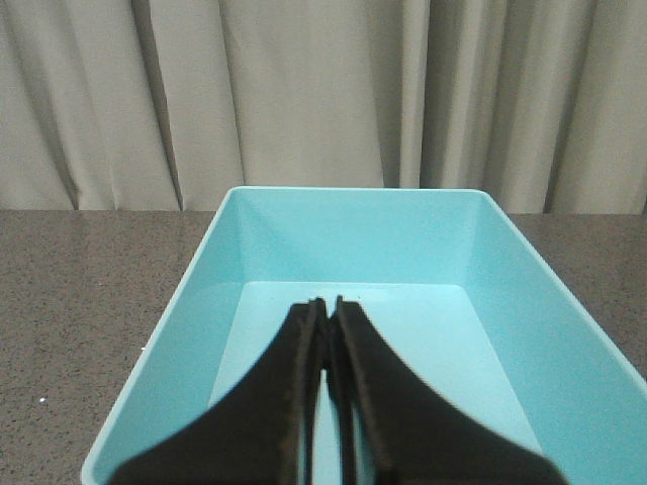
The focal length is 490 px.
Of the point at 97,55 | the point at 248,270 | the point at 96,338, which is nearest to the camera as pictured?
the point at 96,338

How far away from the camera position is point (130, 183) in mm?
645

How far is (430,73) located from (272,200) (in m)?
0.29

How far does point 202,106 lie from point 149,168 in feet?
0.38

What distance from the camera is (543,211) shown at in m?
0.69

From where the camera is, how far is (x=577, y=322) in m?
0.28

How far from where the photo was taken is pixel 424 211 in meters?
0.46

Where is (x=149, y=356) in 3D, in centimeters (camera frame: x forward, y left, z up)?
(24.4, 8.6, -6.7)

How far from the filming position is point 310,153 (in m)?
0.63

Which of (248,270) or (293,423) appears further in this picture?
(248,270)

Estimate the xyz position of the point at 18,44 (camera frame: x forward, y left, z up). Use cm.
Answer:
(58.2, 35.6, 20.4)

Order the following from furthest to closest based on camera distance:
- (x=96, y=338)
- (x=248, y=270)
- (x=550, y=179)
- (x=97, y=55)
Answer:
(x=550, y=179) > (x=97, y=55) > (x=248, y=270) > (x=96, y=338)

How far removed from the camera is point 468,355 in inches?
15.61

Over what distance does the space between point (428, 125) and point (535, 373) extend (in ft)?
1.29

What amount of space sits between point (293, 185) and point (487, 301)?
0.31 meters

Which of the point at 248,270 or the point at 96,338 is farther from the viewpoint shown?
the point at 248,270

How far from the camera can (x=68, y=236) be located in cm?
59.5

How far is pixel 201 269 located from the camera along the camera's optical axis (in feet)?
1.12

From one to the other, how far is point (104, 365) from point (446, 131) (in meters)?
0.48

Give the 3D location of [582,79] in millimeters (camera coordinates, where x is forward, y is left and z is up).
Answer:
(630, -326, 177)

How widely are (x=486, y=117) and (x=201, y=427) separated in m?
0.65

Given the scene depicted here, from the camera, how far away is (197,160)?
2.018ft

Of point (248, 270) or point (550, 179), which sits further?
point (550, 179)
